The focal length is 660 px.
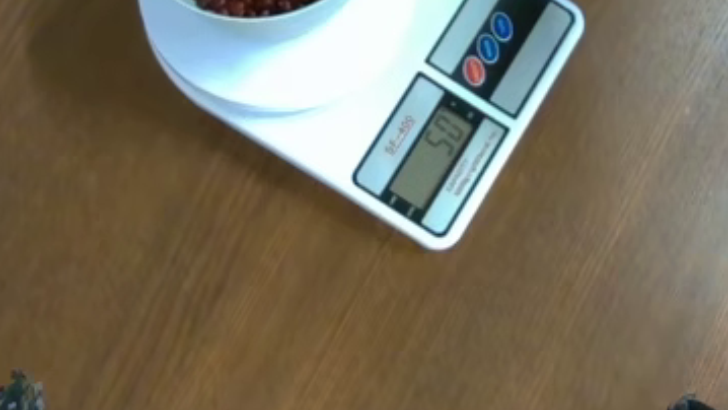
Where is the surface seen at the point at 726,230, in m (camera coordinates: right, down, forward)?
(0.190, 0.013, 0.344)

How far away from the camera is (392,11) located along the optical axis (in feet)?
1.091

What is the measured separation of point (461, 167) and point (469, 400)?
0.386 ft

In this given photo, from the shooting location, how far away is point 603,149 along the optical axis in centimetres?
35.3

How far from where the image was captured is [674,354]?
1.094 feet

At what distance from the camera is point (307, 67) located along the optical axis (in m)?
0.326

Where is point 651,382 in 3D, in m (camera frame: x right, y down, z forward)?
(0.145, 0.089, 0.331)

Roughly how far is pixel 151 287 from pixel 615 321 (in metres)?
0.241

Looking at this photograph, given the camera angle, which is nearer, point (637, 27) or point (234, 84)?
point (234, 84)

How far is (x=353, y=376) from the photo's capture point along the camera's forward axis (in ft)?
1.101

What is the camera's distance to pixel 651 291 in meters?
0.339

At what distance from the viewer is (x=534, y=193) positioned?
35.0cm

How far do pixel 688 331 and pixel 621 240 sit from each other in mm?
56

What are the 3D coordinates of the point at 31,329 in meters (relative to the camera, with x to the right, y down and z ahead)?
(-0.175, 0.066, 0.344)

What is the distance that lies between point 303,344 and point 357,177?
0.090 metres

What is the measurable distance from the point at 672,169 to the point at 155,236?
0.913 feet

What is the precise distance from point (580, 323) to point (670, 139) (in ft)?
0.365

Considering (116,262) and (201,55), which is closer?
(201,55)

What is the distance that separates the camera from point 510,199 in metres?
0.350

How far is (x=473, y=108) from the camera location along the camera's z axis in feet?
1.118
